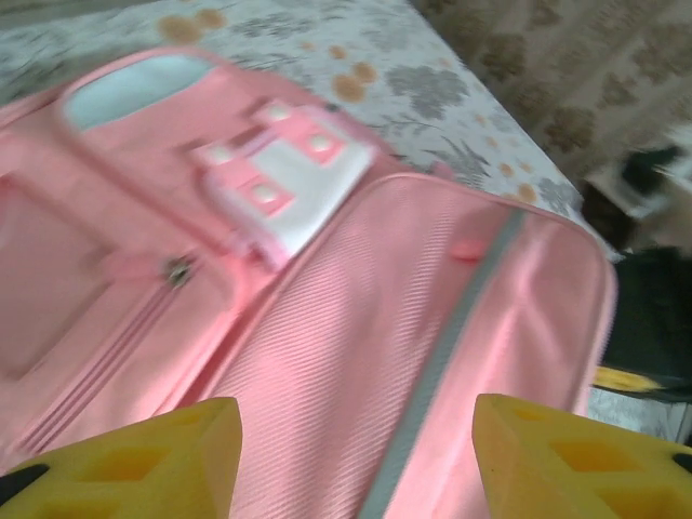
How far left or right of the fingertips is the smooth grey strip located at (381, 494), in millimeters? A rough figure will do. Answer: right: 10
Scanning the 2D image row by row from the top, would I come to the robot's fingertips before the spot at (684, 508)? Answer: yes
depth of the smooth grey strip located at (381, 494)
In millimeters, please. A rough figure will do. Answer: 165
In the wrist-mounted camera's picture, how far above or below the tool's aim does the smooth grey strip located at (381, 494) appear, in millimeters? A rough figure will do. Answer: down: 83
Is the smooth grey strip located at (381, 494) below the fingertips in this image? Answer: yes
